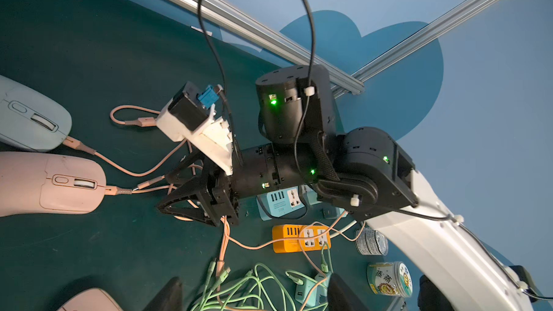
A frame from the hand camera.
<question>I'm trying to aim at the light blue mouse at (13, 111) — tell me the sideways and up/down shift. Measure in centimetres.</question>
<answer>23.9 cm to the left; 3.8 cm up.</answer>
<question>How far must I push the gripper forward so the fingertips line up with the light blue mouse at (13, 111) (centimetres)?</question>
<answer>14.0 cm.</answer>
